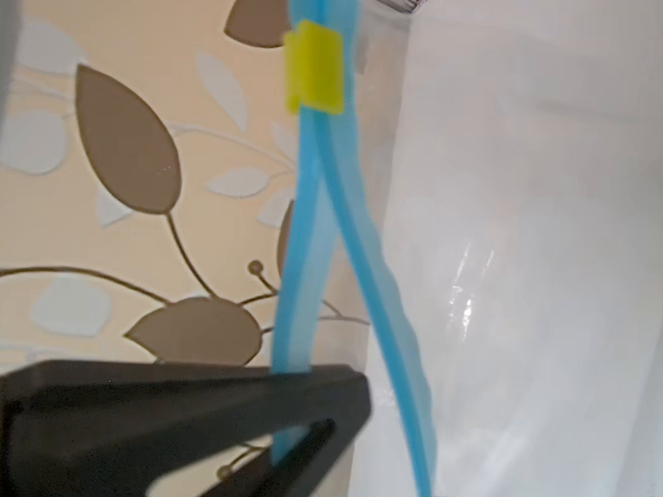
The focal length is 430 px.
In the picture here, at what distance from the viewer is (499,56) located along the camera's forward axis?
0.346 meters

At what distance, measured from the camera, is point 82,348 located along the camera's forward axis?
0.514 metres

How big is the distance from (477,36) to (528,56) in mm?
96

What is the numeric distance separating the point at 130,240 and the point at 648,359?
50.8 centimetres

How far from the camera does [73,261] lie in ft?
1.684

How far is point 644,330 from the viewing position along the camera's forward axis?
0.587 ft

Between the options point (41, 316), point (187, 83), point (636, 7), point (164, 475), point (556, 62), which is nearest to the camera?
point (164, 475)

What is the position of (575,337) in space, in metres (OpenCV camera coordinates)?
(0.140, 0.048, 0.218)

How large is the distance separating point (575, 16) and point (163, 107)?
43.8 cm

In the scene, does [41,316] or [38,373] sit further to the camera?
[41,316]

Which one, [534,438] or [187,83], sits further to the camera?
[187,83]

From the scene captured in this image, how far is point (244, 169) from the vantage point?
0.567 meters

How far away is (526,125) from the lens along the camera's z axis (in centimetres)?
29.6

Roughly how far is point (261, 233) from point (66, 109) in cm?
21.7

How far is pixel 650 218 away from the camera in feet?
0.614

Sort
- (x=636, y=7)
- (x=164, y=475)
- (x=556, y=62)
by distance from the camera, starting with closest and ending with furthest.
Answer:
(x=164, y=475) < (x=636, y=7) < (x=556, y=62)

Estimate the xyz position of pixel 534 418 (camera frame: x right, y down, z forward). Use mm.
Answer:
(126, 99, 238)

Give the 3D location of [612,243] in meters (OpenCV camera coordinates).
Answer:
(0.153, -0.003, 0.205)

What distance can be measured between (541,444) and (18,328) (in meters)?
0.503

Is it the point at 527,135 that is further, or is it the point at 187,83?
the point at 187,83

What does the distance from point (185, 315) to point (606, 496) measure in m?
0.469

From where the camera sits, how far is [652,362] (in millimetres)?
172

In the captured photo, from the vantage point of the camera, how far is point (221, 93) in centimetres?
56.3
